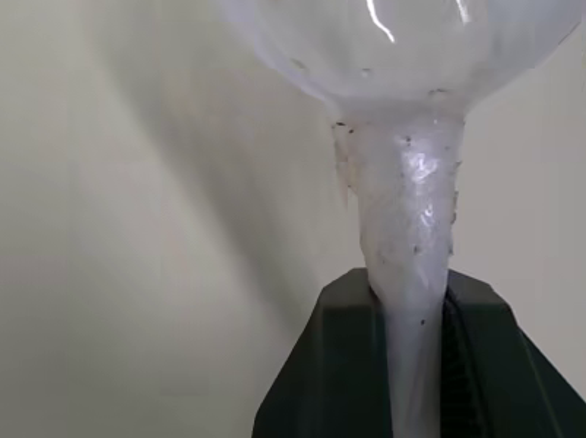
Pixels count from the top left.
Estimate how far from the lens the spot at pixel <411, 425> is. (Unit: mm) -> It's roughly 79 millimetres from the lens.
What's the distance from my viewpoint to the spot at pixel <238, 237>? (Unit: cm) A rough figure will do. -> Close to 14 centimetres.
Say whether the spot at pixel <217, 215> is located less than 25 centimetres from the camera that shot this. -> yes
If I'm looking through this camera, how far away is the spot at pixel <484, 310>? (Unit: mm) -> 75 millimetres, roughly.
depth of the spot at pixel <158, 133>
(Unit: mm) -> Depth: 137 millimetres.
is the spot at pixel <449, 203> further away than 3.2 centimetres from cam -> yes
